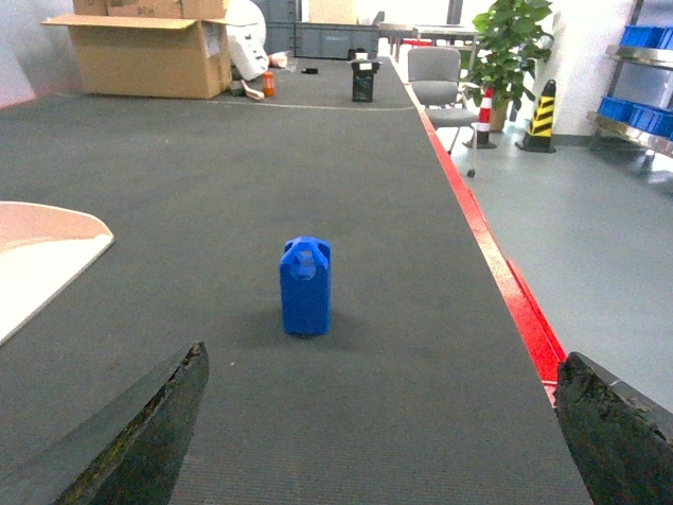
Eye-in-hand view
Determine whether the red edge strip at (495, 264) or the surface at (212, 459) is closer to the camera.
the surface at (212, 459)
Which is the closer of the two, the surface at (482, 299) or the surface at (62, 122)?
the surface at (482, 299)
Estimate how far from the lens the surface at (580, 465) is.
3.4 in
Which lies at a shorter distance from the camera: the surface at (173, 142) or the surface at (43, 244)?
the surface at (43, 244)
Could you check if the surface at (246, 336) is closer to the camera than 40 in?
yes
